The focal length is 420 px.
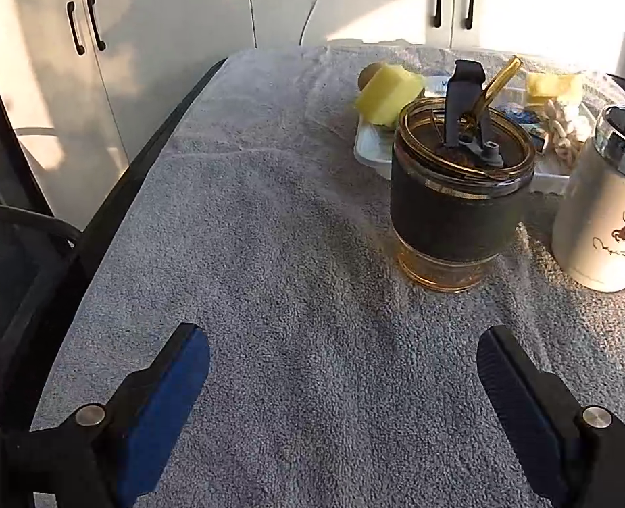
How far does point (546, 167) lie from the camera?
14.44 inches

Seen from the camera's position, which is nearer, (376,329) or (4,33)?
(376,329)

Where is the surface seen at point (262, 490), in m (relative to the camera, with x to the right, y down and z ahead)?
(-0.028, 0.126, 0.195)

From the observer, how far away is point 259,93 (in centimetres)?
52.3

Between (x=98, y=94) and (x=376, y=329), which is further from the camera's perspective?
(x=98, y=94)

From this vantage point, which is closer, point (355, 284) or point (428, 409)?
point (428, 409)

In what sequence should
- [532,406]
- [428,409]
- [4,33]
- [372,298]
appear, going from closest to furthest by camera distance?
[532,406], [428,409], [372,298], [4,33]

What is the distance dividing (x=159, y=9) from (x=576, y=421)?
88.6 centimetres

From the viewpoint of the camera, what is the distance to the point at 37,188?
108.0cm

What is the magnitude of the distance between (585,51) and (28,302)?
165.5 cm

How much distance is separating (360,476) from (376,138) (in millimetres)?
295

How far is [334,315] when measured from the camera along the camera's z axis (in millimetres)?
272

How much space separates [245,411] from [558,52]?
841mm

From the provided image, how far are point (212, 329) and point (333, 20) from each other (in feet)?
2.112

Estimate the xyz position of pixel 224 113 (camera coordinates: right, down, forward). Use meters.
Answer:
(-0.111, -0.173, 0.490)

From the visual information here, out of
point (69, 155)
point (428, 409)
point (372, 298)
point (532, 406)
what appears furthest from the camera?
point (69, 155)

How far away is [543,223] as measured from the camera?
314 mm

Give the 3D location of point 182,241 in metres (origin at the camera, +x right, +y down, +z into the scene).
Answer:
(-0.108, -0.009, 0.333)

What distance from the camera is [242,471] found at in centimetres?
20.3

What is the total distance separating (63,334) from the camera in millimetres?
276

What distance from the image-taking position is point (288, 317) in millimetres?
273

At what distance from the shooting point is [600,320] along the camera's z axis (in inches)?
9.49

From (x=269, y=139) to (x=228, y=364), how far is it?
0.264 metres
